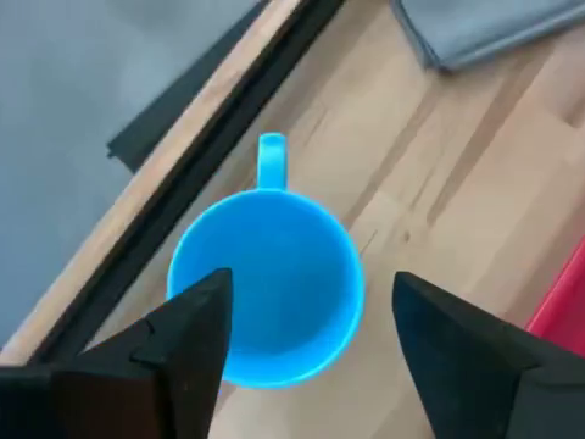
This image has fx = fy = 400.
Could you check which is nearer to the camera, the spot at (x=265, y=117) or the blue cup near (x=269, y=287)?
the blue cup near (x=269, y=287)

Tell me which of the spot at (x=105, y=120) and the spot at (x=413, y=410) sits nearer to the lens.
the spot at (x=413, y=410)

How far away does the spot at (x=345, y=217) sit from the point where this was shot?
0.272 m

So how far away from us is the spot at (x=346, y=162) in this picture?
0.277 m

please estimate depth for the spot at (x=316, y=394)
0.257 m

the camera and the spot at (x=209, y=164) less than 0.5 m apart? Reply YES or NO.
YES

